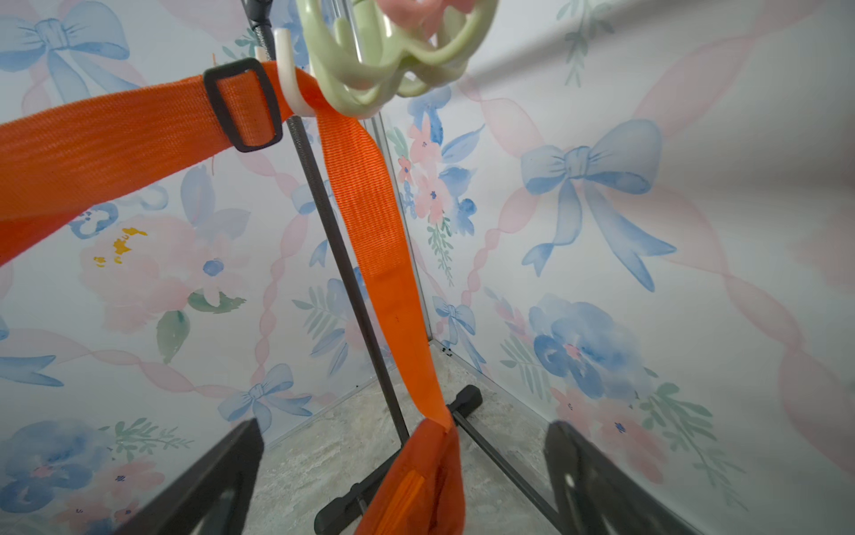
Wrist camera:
Would a gripper moving from the black buckle near (224, 71) to the strap near (58, 157) need to go leftward in the frame?
Yes.
Which way should I push the strap near (58, 157) to get it farther from the black buckle near (224, 71): right or left, from the camera's view?
Left.
